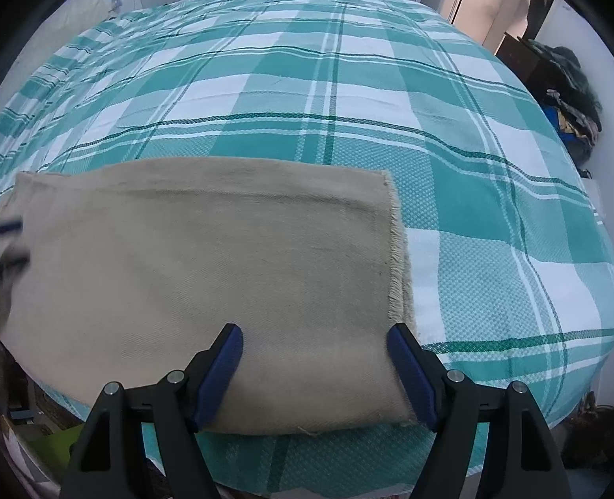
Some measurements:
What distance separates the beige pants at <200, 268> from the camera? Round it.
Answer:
About 12 cm.
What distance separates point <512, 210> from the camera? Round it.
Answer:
About 15 cm.
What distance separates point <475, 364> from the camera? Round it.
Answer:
About 9 cm.
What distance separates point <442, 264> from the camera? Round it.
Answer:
About 13 cm.
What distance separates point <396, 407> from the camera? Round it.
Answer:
About 8 cm.
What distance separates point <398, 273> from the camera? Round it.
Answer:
About 11 cm.
